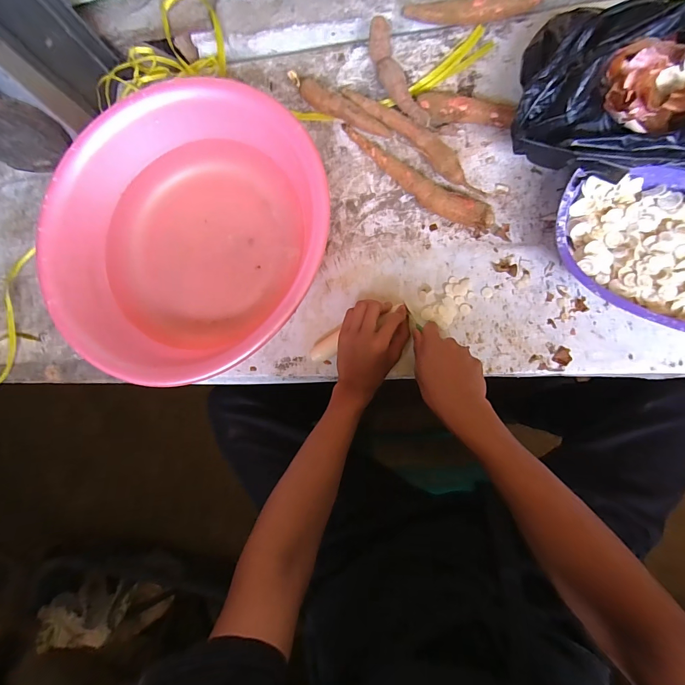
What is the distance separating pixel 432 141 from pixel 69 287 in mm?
580

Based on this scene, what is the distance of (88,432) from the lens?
134.9cm

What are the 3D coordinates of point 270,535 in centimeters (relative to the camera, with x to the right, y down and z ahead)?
(-6.5, 17.5, 32.2)

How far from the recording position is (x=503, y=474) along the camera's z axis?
35.7 cm

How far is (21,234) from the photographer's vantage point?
68.7 centimetres

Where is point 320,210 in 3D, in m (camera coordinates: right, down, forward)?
(-0.028, -0.168, 0.451)

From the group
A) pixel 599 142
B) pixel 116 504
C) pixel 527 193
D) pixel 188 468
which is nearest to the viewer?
pixel 599 142

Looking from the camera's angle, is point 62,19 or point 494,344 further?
point 62,19

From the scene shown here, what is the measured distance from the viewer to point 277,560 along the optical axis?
0.31m

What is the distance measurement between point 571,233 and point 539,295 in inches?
3.45

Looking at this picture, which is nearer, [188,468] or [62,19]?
[62,19]

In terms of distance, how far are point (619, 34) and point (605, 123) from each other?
0.09 m

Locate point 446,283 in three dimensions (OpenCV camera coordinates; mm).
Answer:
(152, -86, 516)

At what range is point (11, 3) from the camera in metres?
0.48

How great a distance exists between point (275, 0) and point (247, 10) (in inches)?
1.97

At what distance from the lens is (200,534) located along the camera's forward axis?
3.656ft

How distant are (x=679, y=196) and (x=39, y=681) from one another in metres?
1.76

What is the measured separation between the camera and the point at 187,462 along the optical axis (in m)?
1.22

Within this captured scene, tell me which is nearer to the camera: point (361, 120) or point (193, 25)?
point (361, 120)

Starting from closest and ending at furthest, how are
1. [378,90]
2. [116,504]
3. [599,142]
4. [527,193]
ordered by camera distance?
[599,142] → [527,193] → [378,90] → [116,504]

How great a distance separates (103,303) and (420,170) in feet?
1.75

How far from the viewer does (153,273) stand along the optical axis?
575 mm

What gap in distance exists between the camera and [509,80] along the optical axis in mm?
535
